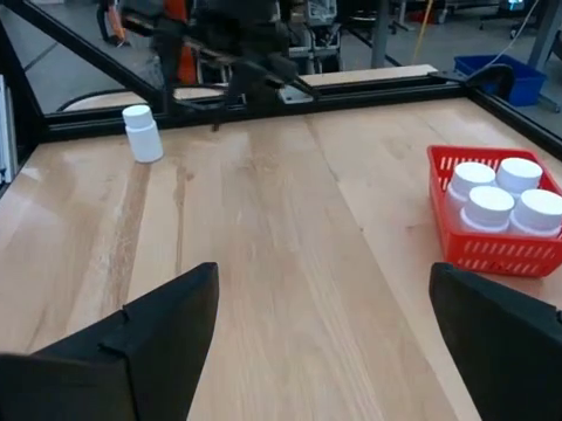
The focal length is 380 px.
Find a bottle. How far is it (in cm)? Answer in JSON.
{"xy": [142, 130], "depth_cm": 49.9}
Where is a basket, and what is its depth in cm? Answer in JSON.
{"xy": [493, 253], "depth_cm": 32.8}
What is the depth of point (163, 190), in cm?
47.7
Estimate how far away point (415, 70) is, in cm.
77.3
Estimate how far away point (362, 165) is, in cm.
50.5
